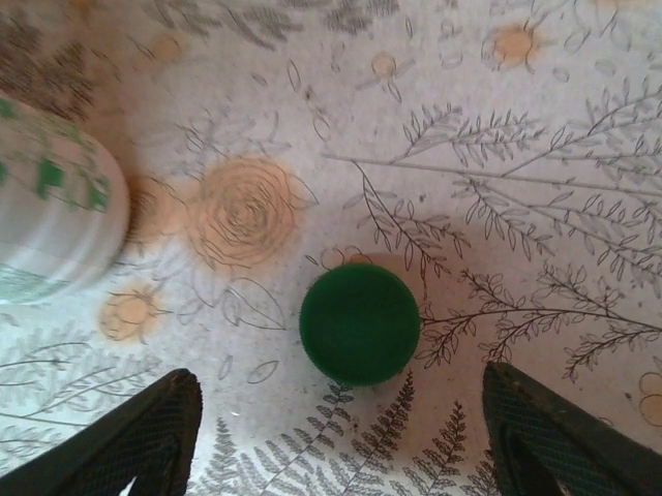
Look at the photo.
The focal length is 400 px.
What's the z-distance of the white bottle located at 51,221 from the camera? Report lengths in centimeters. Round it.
~11 centimeters
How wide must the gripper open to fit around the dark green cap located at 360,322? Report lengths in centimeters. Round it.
~4 centimeters
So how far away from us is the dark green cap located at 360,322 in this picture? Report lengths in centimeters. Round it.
~13 centimeters
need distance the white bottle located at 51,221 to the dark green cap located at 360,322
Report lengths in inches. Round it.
~4 inches
